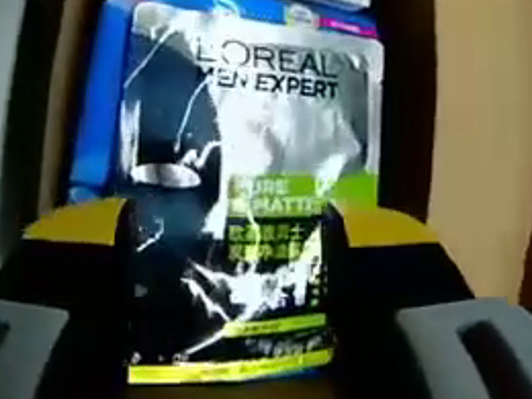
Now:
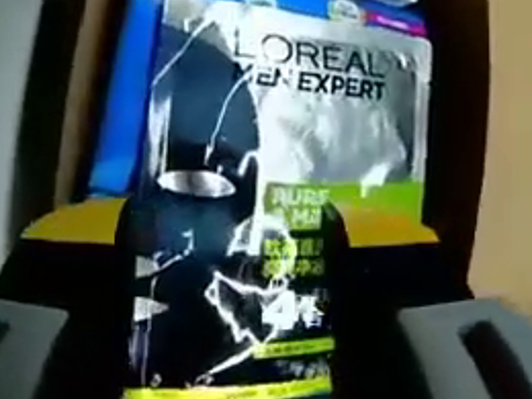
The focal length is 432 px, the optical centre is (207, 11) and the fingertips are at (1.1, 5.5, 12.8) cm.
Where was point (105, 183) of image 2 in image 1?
[85, 177]
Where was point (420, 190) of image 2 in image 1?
[375, 182]
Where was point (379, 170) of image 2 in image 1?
[335, 163]
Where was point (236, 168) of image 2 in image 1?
[199, 161]
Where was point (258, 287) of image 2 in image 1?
[227, 272]
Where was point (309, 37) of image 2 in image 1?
[266, 42]
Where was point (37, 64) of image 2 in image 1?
[20, 66]
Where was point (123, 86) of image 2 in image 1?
[98, 90]
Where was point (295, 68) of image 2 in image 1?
[253, 70]
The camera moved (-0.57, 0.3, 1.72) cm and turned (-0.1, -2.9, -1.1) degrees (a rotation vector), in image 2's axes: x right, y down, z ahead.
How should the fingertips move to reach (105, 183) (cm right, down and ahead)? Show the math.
Same point in image 1: (85, 177)
Lens distortion: too large to triangulate
Depth by eye ≈ 13.9 cm
Right of the camera ≈ -3.6 cm
Down from the camera ≈ 6.0 cm
From the fingertips = (right, down, depth) - fingertips = (-3.6, 6.0, 13.9) - (1.1, 5.5, 12.8) = (-4.7, 0.5, 1.1) cm
Is that point where the fingertips would close? maybe
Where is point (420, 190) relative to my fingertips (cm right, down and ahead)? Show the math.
Same point in image 1: (375, 182)
Lens distortion: too large to triangulate
Depth by eye ≈ 15.9 cm
Right of the camera ≈ 9.2 cm
Down from the camera ≈ 7.7 cm
From the fingertips = (right, down, depth) - fingertips = (9.2, 7.7, 15.9) - (1.1, 5.5, 12.8) = (8.1, 2.2, 3.1) cm
Is that point where the fingertips would close? no
